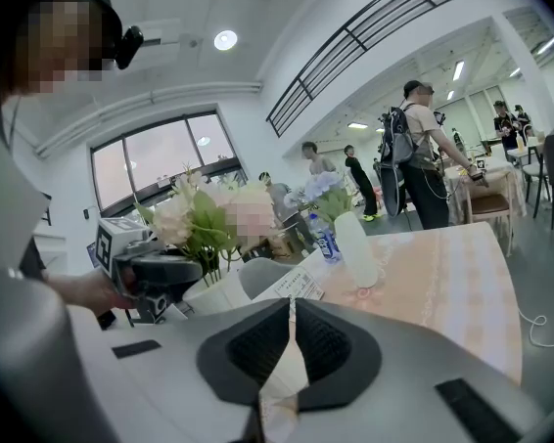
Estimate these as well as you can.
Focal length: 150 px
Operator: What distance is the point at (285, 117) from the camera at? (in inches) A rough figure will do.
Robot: Looks like 142 in.
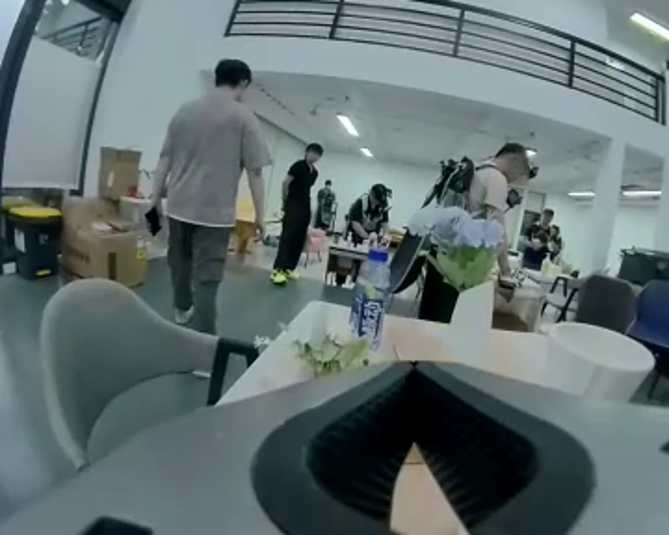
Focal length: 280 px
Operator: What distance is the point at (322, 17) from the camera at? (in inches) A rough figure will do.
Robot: Looks like 109 in.
